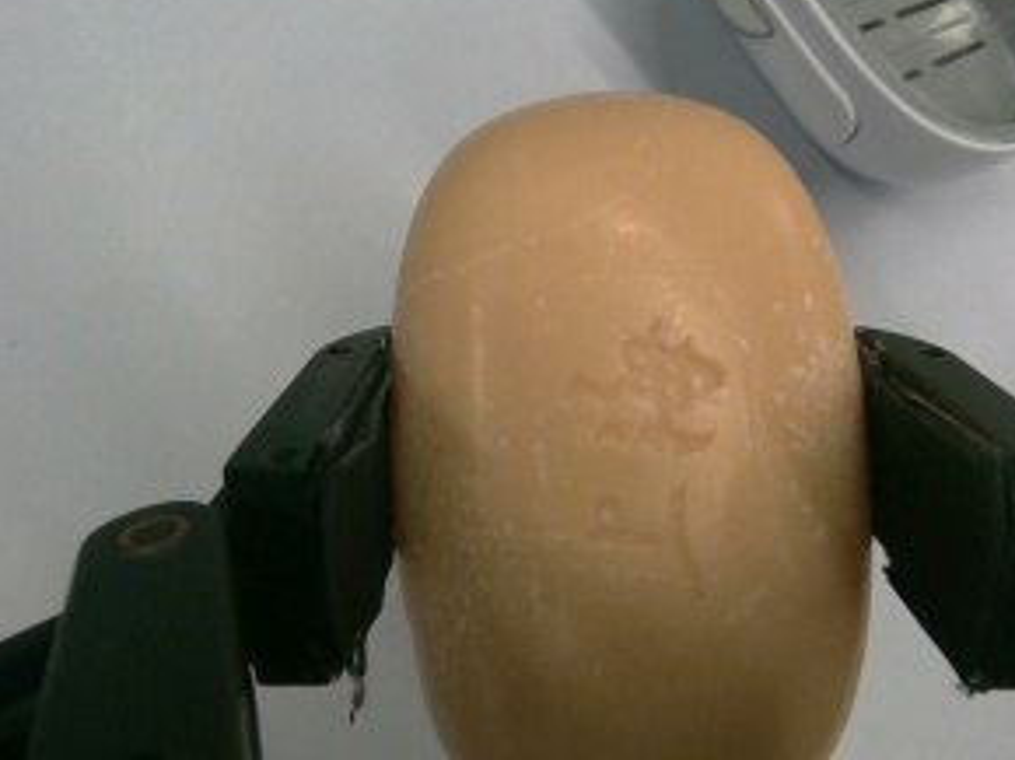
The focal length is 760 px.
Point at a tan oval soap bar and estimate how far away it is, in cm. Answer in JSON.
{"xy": [631, 471], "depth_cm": 7.1}
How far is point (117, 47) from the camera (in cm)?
20.4
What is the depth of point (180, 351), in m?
0.19
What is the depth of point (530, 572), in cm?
7.2
